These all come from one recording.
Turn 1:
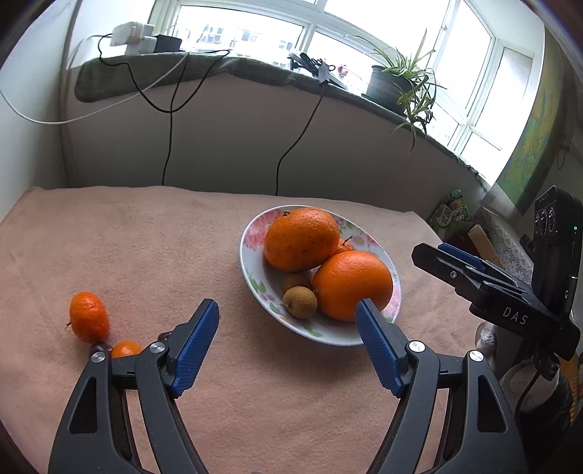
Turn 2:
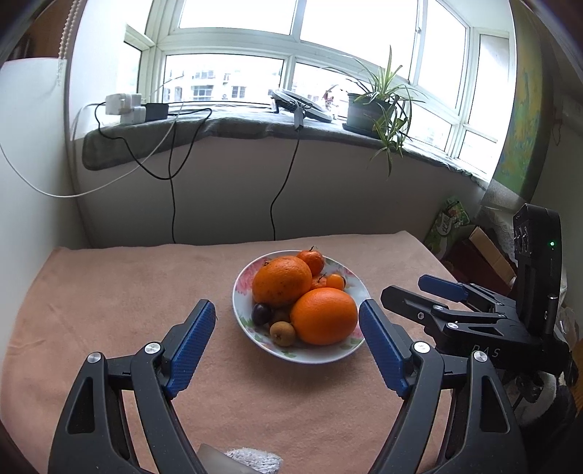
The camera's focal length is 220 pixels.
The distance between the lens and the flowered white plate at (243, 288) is twenty-seven centimetres.
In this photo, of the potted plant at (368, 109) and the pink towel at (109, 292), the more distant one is the potted plant.
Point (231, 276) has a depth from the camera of thirty-two centimetres.
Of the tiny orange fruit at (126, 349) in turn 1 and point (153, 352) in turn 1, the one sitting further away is the tiny orange fruit at (126, 349) in turn 1.
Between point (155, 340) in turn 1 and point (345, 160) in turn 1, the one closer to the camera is point (155, 340) in turn 1.
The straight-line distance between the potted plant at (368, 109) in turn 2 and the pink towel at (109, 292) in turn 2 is sixty-nine centimetres.
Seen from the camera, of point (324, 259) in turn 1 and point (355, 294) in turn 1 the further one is point (324, 259) in turn 1.
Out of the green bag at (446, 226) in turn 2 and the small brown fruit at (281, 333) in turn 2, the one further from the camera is the green bag.
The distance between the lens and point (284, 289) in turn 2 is twenty-four centimetres.
